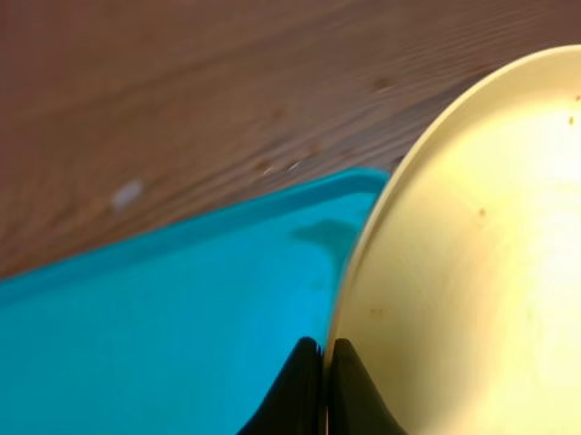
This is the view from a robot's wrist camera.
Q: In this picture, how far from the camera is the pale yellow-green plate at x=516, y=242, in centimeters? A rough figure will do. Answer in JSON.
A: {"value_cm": 11}
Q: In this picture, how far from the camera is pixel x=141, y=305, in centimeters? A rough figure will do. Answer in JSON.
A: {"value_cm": 31}
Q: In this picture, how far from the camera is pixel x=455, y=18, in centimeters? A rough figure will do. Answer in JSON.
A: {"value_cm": 32}
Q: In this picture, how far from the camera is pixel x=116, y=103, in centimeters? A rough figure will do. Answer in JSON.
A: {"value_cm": 36}
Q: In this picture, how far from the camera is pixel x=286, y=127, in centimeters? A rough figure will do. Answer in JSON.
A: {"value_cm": 32}
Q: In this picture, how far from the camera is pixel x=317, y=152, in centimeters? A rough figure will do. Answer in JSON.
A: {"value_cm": 31}
